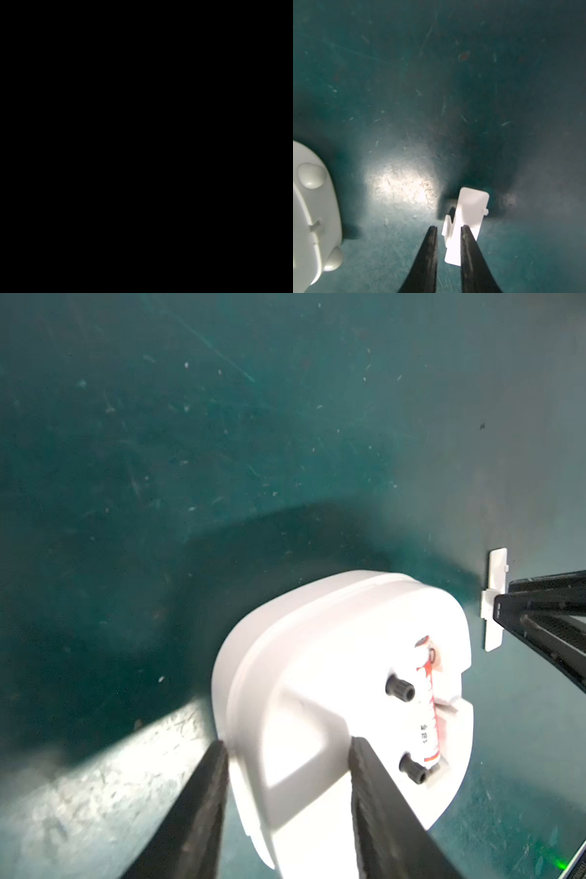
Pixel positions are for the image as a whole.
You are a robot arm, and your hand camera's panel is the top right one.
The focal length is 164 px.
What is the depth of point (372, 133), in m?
0.097
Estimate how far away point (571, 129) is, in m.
0.083
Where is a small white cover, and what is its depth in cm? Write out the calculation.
Pixel: (472, 203)
Endpoints: (446, 262), (478, 190)
Apparent span = √((478 − 446)² + (262 − 190)²) = 79 px
Physical span ≈ 5.1 cm
Distance from the camera = focal length × physical span ÷ apparent span = 164 × 5.1 ÷ 79 = 10.6 cm
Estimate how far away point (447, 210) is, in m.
0.105
